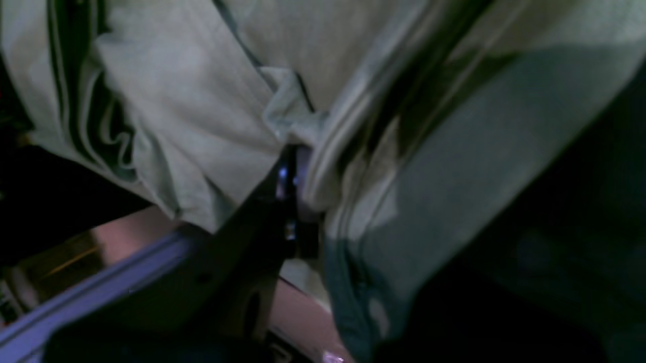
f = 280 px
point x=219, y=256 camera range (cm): 6.2
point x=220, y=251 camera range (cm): 6.3
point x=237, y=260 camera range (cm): 6.0
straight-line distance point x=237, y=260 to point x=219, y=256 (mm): 5
